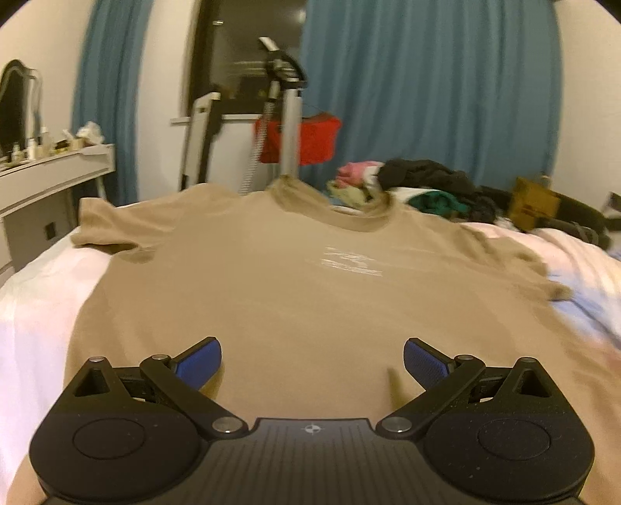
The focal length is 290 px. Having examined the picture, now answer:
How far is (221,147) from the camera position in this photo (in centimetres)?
140.2

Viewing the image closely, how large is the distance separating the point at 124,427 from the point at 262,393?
0.373 feet

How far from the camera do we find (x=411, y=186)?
3.638 feet

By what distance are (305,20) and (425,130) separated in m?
0.864

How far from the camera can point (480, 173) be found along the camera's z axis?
4.712 feet

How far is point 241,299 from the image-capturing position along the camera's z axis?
23.9 centimetres

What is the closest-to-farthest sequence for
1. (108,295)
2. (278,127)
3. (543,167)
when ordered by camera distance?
1. (108,295)
2. (278,127)
3. (543,167)

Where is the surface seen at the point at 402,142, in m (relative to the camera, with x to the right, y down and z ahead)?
(0.480, -0.683, 1.404)

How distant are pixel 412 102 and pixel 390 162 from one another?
1.729ft

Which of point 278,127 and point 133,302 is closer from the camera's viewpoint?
point 133,302

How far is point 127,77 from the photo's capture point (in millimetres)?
1078

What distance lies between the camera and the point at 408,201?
1.103 m

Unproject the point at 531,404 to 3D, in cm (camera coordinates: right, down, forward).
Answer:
(5.8, 3.5, 5.5)

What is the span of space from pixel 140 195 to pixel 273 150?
0.960 meters

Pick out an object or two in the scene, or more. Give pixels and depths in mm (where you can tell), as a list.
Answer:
- white dresser (51,174)
- white bed (35,295)
- tan T-shirt (303,295): 253 mm
- red bag (316,141): 1073 mm

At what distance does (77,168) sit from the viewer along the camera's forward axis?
3.083ft

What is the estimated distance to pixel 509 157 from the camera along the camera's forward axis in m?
1.422

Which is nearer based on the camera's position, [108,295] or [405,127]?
[108,295]
